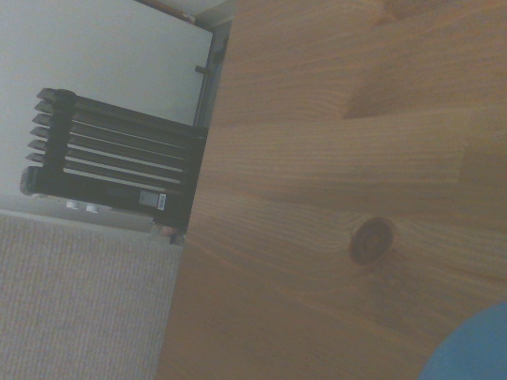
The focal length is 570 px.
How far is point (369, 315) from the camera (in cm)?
24.4
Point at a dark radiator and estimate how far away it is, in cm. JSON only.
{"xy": [102, 154], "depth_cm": 166.3}
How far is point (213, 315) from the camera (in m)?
0.353
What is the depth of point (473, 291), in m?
0.205
